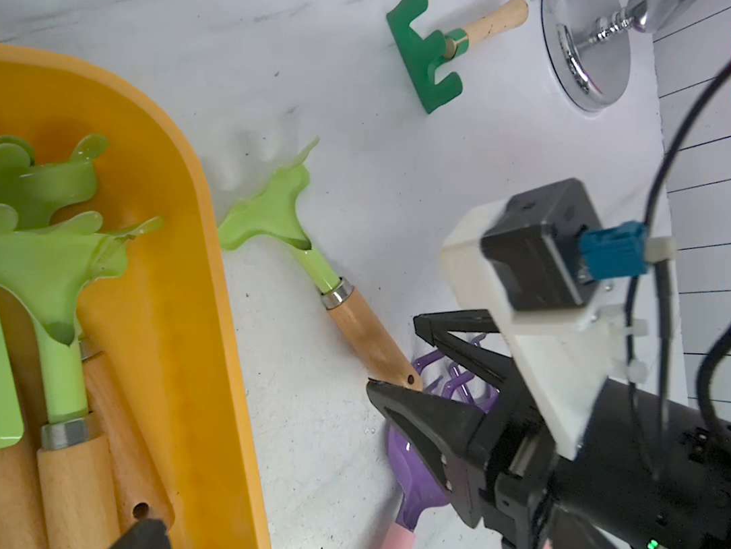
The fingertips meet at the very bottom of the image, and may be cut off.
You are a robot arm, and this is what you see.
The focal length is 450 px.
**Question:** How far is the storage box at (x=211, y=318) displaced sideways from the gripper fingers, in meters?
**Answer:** left 0.053 meters

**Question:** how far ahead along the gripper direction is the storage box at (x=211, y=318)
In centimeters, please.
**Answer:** approx. 9.0 centimeters

